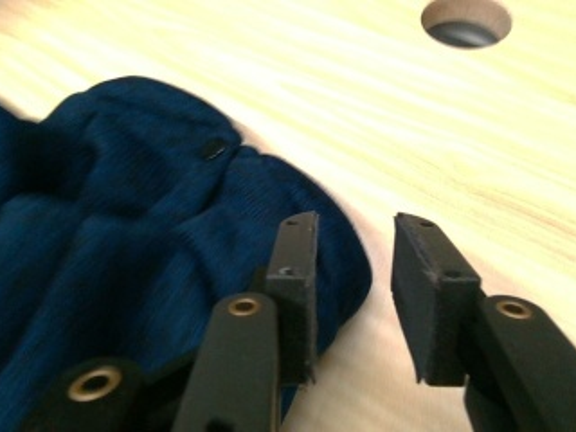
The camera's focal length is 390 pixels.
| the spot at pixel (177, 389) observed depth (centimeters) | 6.2 |
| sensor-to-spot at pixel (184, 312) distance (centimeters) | 12.4 |
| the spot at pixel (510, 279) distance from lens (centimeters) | 14.7 |
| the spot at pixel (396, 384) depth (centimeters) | 13.7 |
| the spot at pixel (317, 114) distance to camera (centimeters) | 20.0 |
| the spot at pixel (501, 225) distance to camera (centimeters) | 15.8 |
